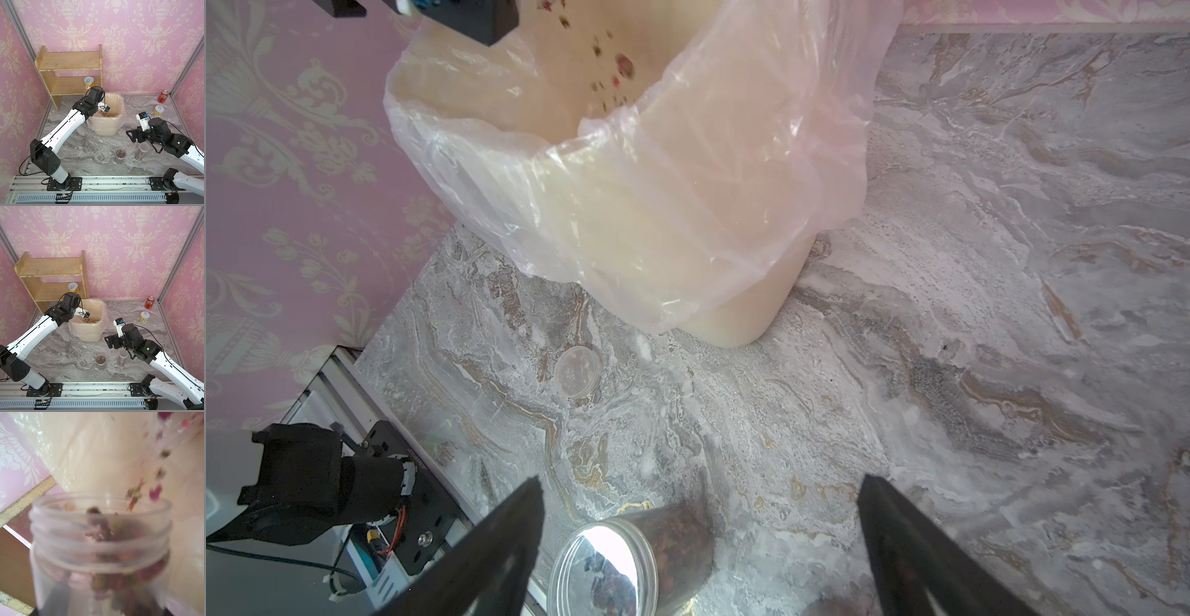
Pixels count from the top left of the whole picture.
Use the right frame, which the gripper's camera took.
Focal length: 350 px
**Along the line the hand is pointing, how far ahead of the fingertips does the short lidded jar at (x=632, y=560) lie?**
5.1cm

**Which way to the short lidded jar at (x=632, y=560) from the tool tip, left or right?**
left

